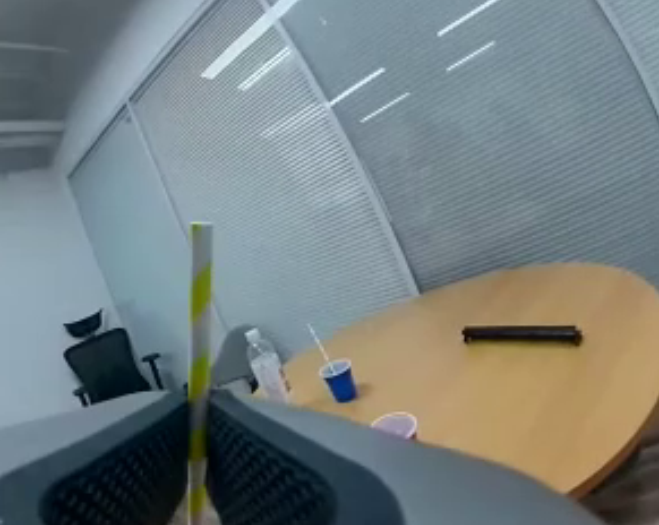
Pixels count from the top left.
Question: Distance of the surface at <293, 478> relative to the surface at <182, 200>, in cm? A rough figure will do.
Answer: 202 cm

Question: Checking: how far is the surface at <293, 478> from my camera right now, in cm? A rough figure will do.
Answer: 7 cm

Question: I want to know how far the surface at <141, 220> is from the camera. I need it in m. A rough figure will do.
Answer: 2.05 m

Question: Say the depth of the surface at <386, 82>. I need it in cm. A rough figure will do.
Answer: 130 cm

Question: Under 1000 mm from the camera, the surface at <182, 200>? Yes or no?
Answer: No

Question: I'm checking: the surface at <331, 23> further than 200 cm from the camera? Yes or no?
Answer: No

